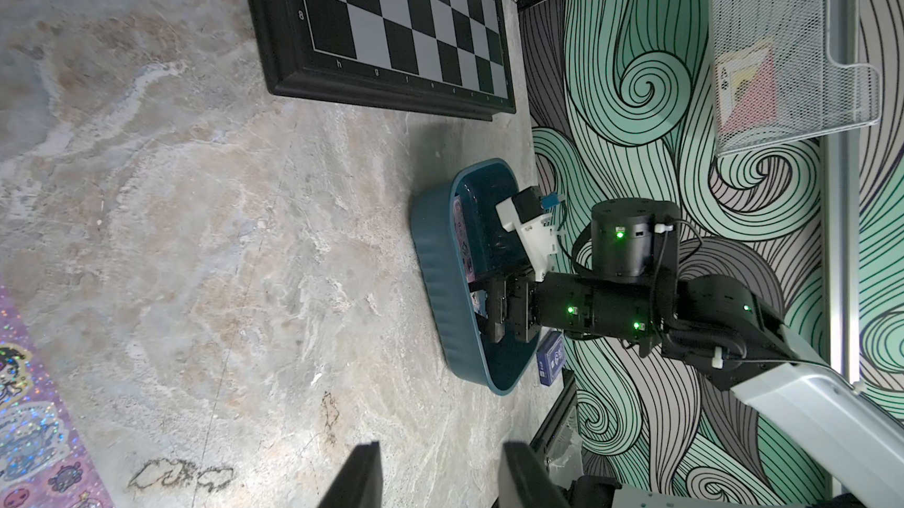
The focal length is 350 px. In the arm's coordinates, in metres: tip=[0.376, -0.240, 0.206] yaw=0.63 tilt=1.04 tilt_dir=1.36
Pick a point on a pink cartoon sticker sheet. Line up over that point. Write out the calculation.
Pink cartoon sticker sheet: pixel (27, 498)
Going straight down, the gripper lands at: (190, 376)
Gap right in the picture: about -0.061 m
Gap up in the picture: about -0.045 m
Picture right, in the arm's axes = (cos(yaw), sin(yaw)) = (cos(0.63), sin(0.63)) = (0.808, 0.589)
Picture up, in the arm's axes = (-sin(yaw), cos(yaw)) = (-0.589, 0.808)
Move = gap right * picture right + gap up * picture up = -0.061 * (0.808, 0.589) + (-0.045) * (-0.589, 0.808) = (-0.023, -0.072) m
Goal = tip + move = (0.376, -0.240) + (-0.023, -0.072) = (0.353, -0.312) m
Length of the move = sqrt((-0.023)^2 + (-0.072)^2) = 0.076 m
Lined up before the move (within 0.02 m)? 0.076 >= 0.02, so no
